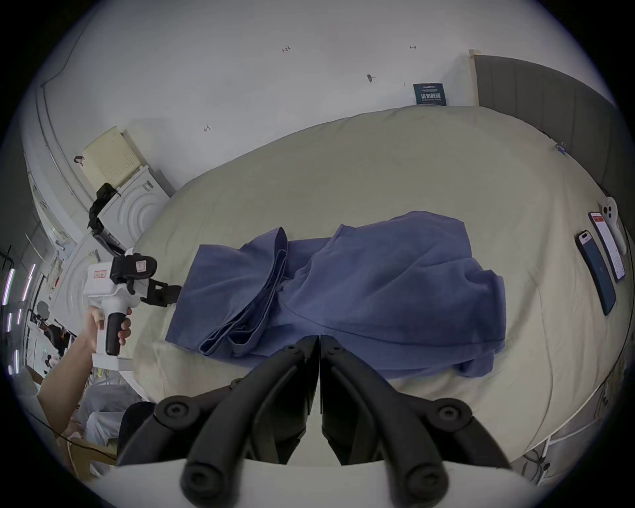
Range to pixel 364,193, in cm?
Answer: Maybe 30.2 cm.
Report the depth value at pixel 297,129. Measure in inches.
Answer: Maybe 34.4 in.
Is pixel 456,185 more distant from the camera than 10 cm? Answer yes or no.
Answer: yes
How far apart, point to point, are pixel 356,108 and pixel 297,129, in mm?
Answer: roughly 332 mm
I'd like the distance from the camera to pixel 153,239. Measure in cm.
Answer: 60.6 cm or so.
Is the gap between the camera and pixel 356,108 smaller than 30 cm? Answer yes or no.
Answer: no
